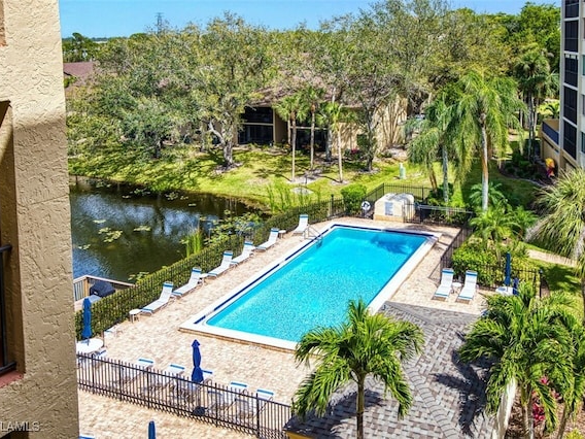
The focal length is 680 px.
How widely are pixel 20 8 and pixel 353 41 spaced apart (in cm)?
4494

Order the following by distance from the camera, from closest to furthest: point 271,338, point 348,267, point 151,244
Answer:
point 271,338
point 348,267
point 151,244

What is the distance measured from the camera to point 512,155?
48.2 m

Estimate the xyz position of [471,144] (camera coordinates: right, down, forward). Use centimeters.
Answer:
(765, -320, 2904)

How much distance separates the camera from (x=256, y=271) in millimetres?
27561

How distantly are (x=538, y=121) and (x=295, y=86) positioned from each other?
2719cm

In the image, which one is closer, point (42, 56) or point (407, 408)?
point (42, 56)

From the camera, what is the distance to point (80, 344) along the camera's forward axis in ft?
66.3

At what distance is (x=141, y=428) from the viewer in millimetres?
16659

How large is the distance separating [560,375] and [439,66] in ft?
130

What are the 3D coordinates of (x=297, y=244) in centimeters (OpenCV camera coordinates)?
(21, 115, 3101)

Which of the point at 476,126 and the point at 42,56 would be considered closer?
the point at 42,56

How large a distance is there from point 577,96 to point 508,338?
28.5 meters

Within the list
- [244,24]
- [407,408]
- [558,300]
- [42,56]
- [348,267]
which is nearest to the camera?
[42,56]

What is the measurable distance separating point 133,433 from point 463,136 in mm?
18914

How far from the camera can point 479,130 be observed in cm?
2926

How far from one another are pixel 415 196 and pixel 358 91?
38.5 feet

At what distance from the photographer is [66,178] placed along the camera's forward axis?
17.2ft

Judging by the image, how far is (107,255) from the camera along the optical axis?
3424 cm

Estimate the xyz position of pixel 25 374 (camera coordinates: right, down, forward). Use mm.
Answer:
(-1960, 1137, 5002)

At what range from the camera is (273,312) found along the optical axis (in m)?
24.2

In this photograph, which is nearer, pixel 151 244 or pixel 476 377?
pixel 476 377

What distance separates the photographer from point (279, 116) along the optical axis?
5607 cm
